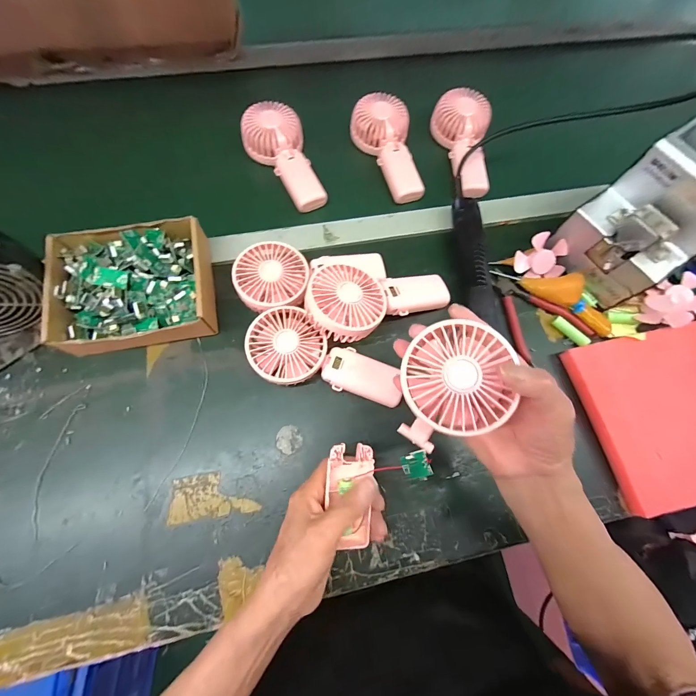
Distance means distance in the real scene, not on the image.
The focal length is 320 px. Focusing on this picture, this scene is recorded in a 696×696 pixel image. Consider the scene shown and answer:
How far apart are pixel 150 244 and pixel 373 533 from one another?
39.8 centimetres

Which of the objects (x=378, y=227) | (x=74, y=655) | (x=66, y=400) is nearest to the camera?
(x=74, y=655)

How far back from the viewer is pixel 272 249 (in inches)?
15.30

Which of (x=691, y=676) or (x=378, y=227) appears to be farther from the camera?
(x=378, y=227)

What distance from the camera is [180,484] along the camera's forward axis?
0.34 m

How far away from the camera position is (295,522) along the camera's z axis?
27.4cm

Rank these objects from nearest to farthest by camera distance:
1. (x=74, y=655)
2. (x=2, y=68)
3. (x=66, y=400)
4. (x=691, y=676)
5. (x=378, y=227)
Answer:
(x=691, y=676) < (x=74, y=655) < (x=66, y=400) < (x=378, y=227) < (x=2, y=68)

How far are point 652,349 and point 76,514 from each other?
68.1 centimetres

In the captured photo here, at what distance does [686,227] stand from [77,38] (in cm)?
90.0

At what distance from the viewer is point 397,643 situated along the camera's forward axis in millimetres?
262

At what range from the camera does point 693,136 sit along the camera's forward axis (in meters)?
0.37

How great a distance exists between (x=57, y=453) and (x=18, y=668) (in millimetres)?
181

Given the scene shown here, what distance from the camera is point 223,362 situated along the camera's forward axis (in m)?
0.39

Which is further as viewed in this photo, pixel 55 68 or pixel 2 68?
pixel 2 68

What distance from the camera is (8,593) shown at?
30.0 centimetres

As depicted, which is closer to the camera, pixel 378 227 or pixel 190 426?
pixel 190 426

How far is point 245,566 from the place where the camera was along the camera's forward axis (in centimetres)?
32.1

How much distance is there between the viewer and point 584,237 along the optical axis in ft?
1.31

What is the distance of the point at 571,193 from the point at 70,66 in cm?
78.3

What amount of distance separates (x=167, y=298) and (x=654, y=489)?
1.906ft

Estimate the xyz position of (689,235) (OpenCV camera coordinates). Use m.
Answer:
(0.377, -0.125, 0.352)

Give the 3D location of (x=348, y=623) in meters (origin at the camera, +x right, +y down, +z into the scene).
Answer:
(0.000, 0.230, 0.265)

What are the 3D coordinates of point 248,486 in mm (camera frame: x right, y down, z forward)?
(-108, 149, 342)
